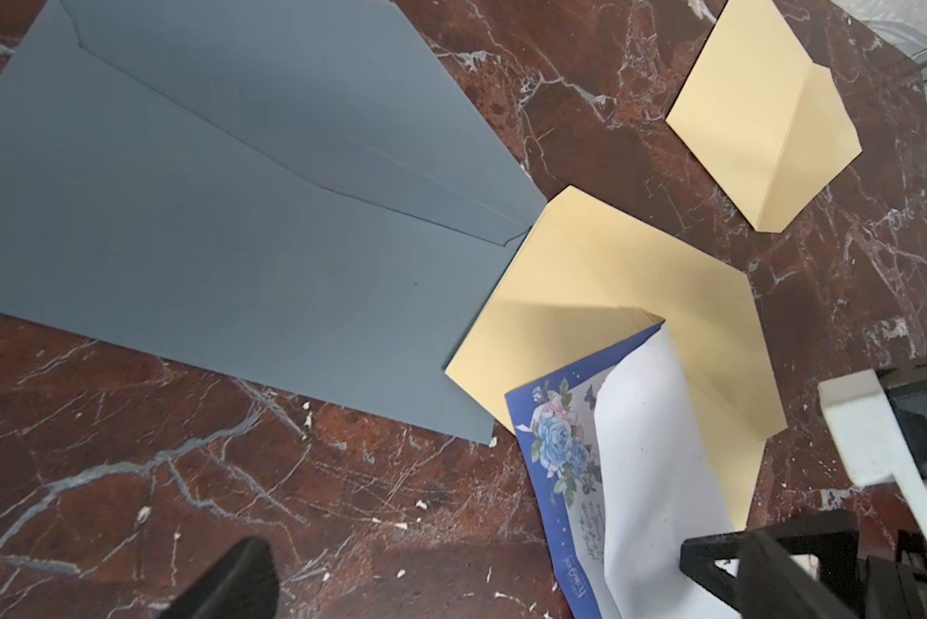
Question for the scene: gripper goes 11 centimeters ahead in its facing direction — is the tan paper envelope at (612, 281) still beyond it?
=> Yes
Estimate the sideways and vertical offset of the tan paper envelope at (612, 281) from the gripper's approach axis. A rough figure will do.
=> 0.06 meters right, then 0.06 meters down
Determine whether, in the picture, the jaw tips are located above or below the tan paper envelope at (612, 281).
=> Below
